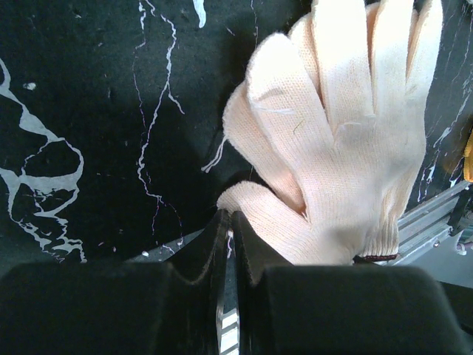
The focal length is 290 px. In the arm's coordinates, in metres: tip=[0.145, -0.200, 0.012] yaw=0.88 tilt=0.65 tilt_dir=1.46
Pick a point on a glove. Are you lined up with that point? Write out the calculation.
Glove: pixel (345, 158)
Spot straight below the gripper: (225, 212)
Offset right in the picture ≈ 0.061 m
Offset up in the picture ≈ 0.023 m
Picture right, in the arm's axes = (cos(yaw), sin(yaw)) = (cos(0.88), sin(0.88)) = (0.637, 0.771)
Picture up, in the arm's axes = (-sin(yaw), cos(yaw)) = (-0.771, 0.637)
Move = offset right × picture right + offset up × picture up = 0.061 × (0.637, 0.771) + 0.023 × (-0.771, 0.637) = (0.021, 0.062) m
Goal = tip + move = (0.145, -0.200) + (0.021, 0.062) = (0.166, -0.138) m
Length of the move = √(0.021² + 0.062²) = 0.065 m
Lined up (within 0.02 m)? 0.065 ≥ 0.02, so no
